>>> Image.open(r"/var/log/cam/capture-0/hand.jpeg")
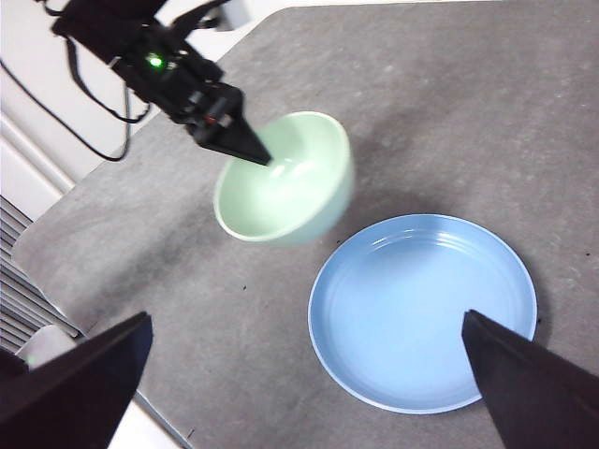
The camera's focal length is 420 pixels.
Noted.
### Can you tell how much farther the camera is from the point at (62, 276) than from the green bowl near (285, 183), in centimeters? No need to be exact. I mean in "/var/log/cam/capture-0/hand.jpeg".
16 centimetres

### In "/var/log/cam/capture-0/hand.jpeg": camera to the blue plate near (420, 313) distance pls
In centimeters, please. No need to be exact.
39 centimetres

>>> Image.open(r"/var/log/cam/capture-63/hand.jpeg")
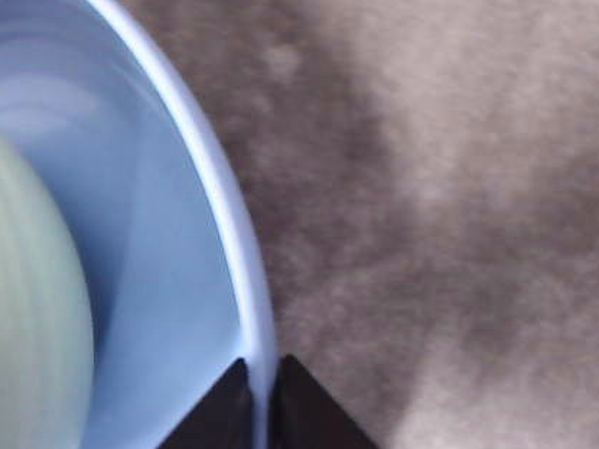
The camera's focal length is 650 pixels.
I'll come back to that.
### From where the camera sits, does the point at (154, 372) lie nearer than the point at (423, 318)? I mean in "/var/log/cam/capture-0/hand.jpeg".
no

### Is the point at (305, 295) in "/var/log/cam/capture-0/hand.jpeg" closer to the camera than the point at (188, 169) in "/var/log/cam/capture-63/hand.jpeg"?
no

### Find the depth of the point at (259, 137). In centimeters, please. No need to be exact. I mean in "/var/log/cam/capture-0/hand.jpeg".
44 centimetres

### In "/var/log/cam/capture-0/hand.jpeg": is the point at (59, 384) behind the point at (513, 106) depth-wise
no

